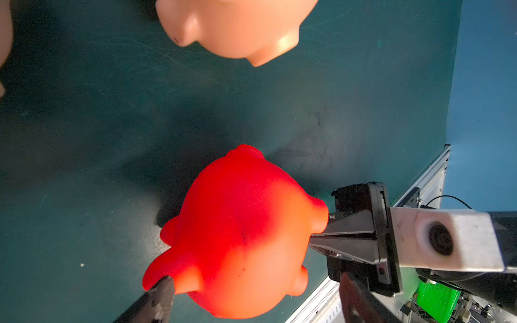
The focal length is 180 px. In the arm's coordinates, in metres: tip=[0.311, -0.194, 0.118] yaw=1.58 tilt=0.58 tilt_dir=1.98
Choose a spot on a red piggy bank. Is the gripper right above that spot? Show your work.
Red piggy bank: at (240, 232)
Going straight down, the gripper lands at: (247, 258)
Gap right in the picture ≈ -0.001 m
Gap up in the picture ≈ 0.012 m
Picture right, in the arm's axes = (cos(yaw), sin(yaw)) = (cos(1.58), sin(1.58)) = (-0.009, 1.000)
Picture up, in the arm's axes = (-sin(yaw), cos(yaw)) = (-1.000, -0.009)
Move = gap right × picture right + gap up × picture up = -0.001 × (-0.009, 1.000) + 0.012 × (-1.000, -0.009) = (-0.012, -0.001) m
New position = tip + move = (0.311, -0.194) + (-0.012, -0.001) = (0.299, -0.195) m
Distance to move = √((-0.012)² + (-0.001)²) = 0.012 m
Lined up (within 0.02 m)? 0.012 < 0.02, so yes
